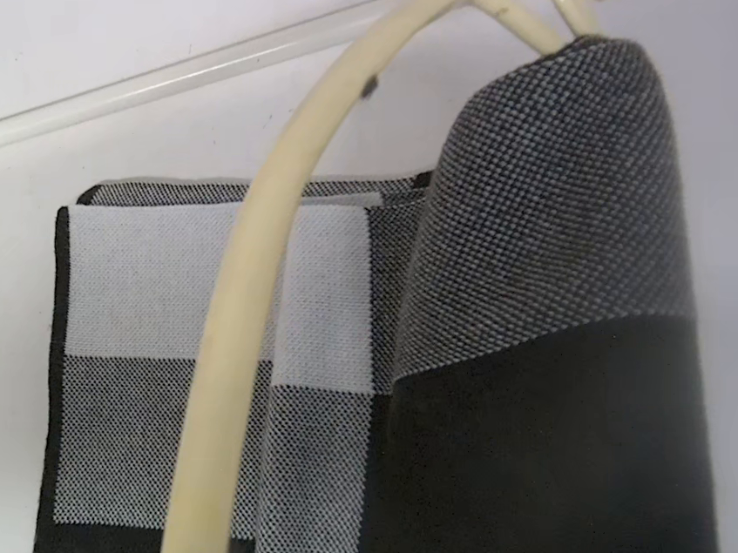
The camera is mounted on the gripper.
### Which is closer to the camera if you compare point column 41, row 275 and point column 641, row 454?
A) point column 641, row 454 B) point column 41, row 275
A)

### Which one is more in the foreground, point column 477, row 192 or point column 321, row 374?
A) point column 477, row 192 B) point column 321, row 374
A)

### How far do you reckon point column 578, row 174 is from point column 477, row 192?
0.025m

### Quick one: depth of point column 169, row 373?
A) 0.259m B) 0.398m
A)

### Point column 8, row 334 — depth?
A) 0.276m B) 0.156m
A)

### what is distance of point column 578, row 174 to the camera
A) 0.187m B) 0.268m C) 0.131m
A)

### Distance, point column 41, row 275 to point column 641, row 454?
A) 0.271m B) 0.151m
A)

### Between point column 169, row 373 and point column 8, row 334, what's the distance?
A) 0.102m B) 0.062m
A)

